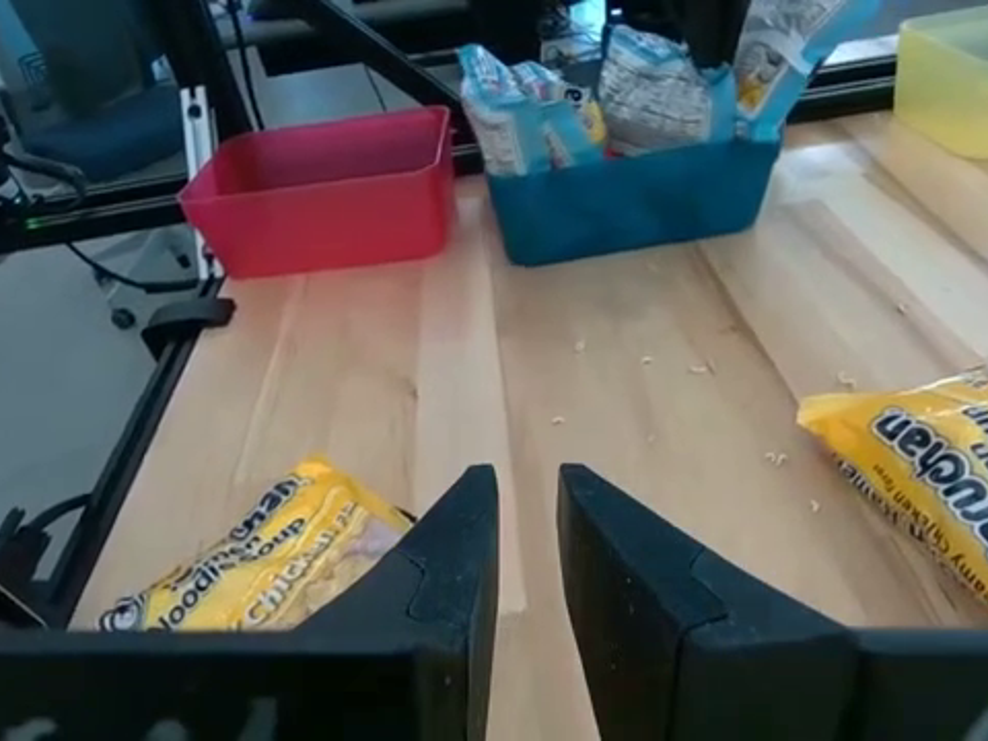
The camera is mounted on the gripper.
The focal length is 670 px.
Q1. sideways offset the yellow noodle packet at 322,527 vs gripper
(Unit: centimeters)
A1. 6.8 left

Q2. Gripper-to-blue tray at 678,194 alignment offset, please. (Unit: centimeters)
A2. 12.2 right / 1.5 up

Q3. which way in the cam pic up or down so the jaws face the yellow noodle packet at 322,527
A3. down

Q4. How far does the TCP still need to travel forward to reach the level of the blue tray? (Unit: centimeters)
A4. 34.7

